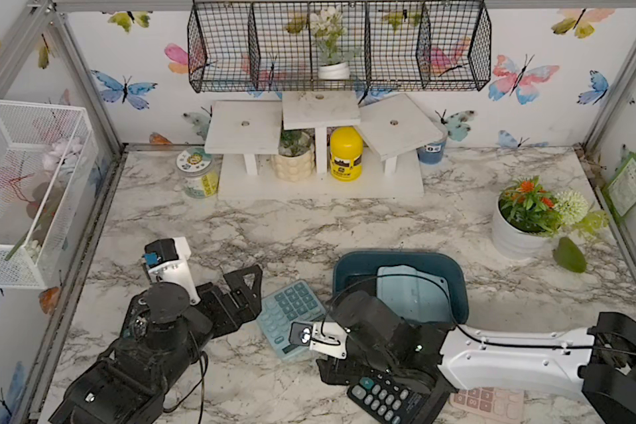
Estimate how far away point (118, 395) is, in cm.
50.2
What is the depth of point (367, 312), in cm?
64.2
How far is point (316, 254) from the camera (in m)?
1.041
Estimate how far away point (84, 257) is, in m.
1.097
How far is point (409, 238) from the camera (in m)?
1.069
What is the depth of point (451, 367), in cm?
58.6
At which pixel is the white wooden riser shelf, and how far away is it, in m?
(337, 146), 1.087 m
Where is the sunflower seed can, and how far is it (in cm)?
(201, 170), 108.0 cm
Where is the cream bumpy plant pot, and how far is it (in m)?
(296, 154), 1.130 m
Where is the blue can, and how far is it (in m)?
(432, 154), 1.174 m
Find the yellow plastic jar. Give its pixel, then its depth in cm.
(345, 142), 107.7 cm
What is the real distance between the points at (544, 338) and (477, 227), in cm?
56.6
